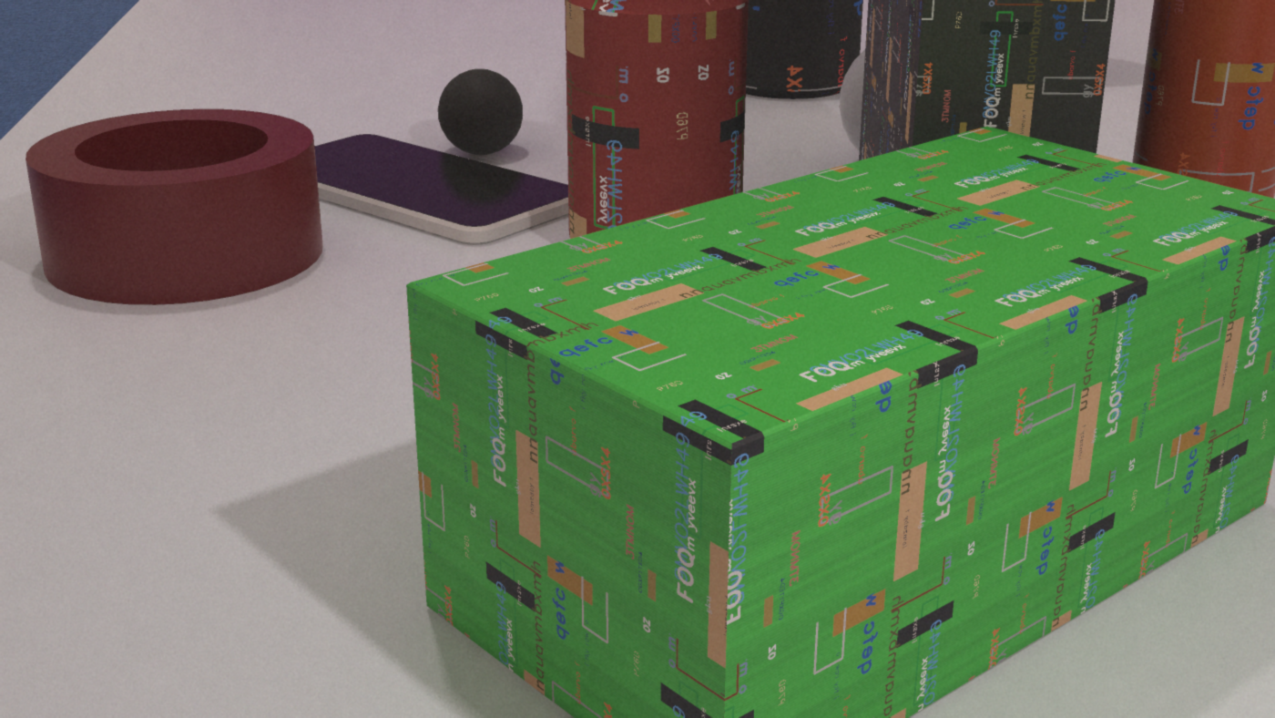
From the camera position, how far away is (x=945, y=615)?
0.356 meters

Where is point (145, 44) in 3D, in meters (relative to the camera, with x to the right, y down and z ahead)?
(-0.326, -0.208, 1.024)

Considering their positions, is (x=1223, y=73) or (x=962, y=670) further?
(x=1223, y=73)

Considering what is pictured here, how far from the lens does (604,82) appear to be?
60.1cm

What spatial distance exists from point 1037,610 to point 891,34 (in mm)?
260

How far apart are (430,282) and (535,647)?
0.089 meters

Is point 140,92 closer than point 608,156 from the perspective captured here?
No

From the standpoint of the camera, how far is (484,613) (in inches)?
14.90

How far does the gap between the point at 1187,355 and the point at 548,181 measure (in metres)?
0.379

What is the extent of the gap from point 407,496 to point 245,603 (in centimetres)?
6.8

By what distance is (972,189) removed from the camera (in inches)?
17.00

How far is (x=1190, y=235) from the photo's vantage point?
39.6cm

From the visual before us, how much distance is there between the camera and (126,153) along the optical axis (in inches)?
25.87

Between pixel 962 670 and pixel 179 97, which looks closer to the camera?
pixel 962 670

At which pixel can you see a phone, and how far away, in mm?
(434, 189), 705 mm

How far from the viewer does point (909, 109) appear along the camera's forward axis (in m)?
0.522

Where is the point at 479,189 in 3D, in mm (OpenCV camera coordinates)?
(-72, -77, 705)

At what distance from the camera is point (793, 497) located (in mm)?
305
